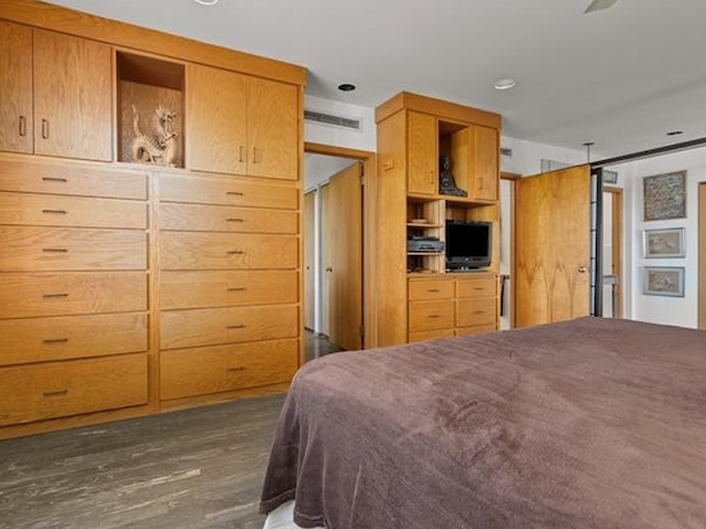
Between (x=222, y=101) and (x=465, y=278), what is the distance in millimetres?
2747

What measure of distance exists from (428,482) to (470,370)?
1.75 ft

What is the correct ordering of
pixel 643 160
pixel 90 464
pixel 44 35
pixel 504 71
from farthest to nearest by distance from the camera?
pixel 643 160 → pixel 504 71 → pixel 44 35 → pixel 90 464

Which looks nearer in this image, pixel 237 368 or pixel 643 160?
pixel 237 368

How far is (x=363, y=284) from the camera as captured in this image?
398cm

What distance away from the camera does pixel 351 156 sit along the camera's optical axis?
12.4ft

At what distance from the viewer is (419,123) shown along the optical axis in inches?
139

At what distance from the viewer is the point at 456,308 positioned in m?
3.73

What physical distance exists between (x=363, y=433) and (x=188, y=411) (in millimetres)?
2032

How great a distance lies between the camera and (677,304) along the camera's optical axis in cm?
504

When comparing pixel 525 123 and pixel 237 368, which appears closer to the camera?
pixel 237 368

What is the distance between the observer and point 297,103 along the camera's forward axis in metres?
2.95

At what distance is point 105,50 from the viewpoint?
2.33 meters

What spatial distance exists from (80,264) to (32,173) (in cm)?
60

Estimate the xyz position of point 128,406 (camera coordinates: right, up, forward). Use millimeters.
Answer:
(-1499, -950, 2357)

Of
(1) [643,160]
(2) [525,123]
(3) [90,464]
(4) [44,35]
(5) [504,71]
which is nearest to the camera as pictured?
(3) [90,464]

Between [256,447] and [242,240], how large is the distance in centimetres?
143

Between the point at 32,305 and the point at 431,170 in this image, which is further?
the point at 431,170

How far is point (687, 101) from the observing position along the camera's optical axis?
3.78 metres

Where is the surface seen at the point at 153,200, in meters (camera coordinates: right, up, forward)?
(-1.36, 0.43, 2.43)

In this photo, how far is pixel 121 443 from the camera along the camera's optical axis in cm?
203

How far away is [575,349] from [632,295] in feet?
16.5

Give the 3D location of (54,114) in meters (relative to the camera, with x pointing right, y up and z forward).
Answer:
(-1.85, 0.93, 2.18)
